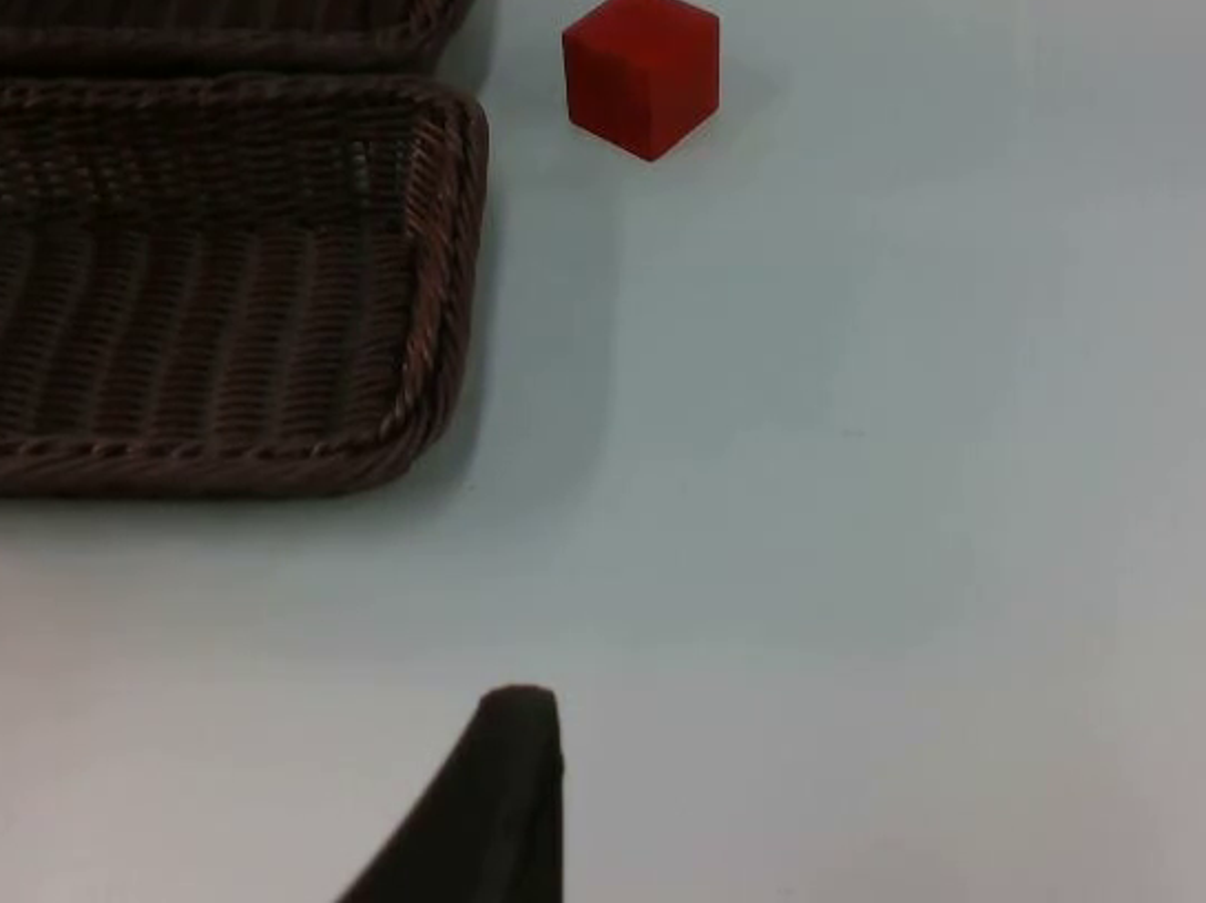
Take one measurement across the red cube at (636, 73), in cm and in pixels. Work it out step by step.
Physical span: about 6.6 cm
Opposite edges: (567, 73), (718, 73)
Span in the image = 718 - 567 = 151 px
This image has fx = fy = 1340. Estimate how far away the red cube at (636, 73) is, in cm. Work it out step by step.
Distance from the camera = focal length * physical span / span in the image = 1340 * 6.6 / 151 = 58.6 cm
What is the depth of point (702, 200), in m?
0.58
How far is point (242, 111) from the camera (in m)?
0.53
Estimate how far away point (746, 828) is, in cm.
39.7
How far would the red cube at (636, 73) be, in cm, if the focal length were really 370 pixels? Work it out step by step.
Distance from the camera = focal length * physical span / span in the image = 370 * 6.6 / 151 = 16.2 cm
